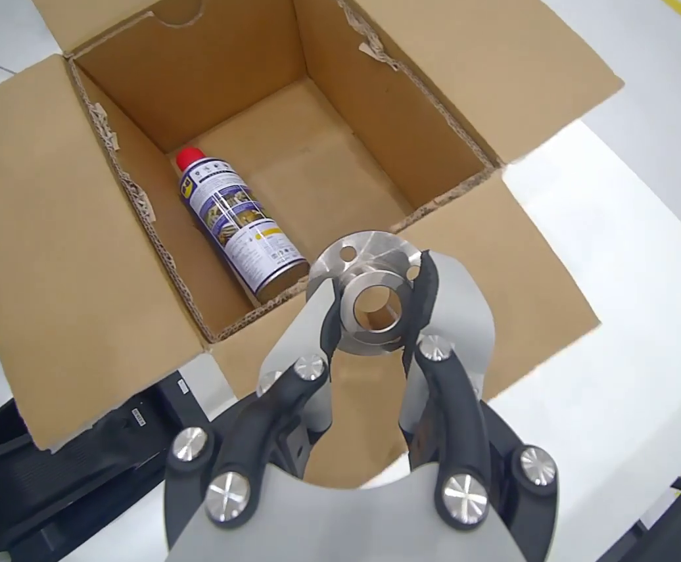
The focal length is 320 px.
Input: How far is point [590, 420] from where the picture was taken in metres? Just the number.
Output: 0.314
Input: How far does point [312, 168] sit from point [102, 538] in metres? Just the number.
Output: 0.721
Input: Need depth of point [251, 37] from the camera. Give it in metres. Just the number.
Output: 0.342
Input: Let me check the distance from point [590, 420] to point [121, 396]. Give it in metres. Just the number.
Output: 0.434
